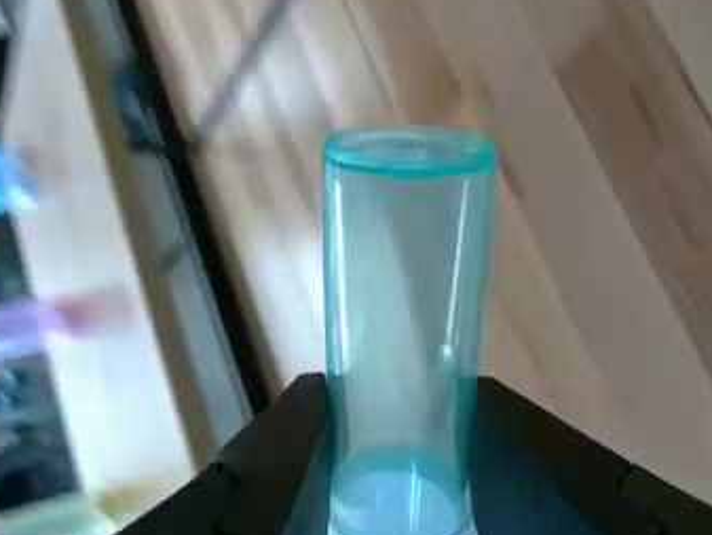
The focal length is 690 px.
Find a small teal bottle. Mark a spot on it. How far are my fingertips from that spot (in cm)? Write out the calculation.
Where the fingertips would meet: at (410, 410), depth ≈ 11.0 cm
Small teal bottle: at (410, 176), depth ≈ 8.3 cm
Ahead = object depth - fingertip depth = 8.3 - 11.0 = -2.7 cm
Right of the fingertips ≈ -0.2 cm
Down from the fingertips ≈ -3.3 cm
Straight-line distance = sqrt(ahead^2 + right^2 + down^2) = sqrt((-2.7)^2 + (-0.2)^2 + (-3.3)^2) = 4.3 cm
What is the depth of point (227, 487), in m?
0.069
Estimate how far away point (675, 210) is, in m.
0.232
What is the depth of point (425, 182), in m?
0.083
